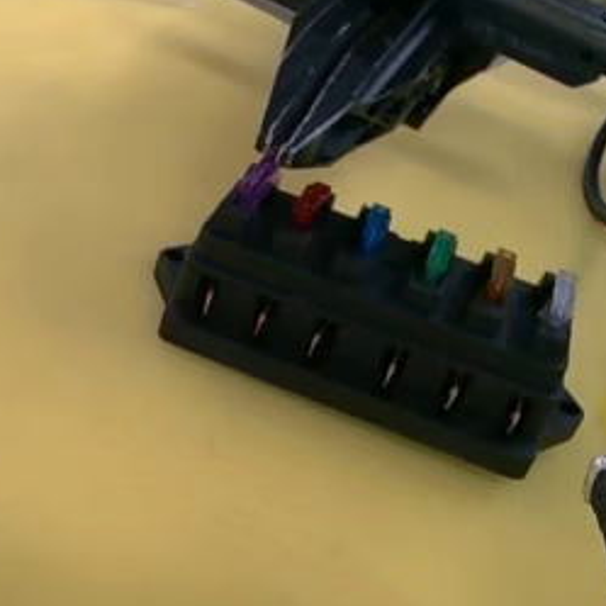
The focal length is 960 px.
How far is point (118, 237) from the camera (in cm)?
27.2
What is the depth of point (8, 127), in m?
0.297
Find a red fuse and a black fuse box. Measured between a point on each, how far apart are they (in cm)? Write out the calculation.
Red fuse: pixel (317, 198), depth ~ 23.1 cm
Black fuse box: pixel (337, 312), depth ~ 22.6 cm
Offset in the image plane ~ 2.8 cm
Depth offset = 23.1 - 22.6 = 0.5 cm
Total distance = sqrt(offset in the image plane**2 + depth offset**2) = sqrt(2.8**2 + 0.5**2) = 2.8 cm
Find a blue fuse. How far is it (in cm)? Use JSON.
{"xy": [376, 215], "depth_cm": 23.0}
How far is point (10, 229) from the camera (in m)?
0.265
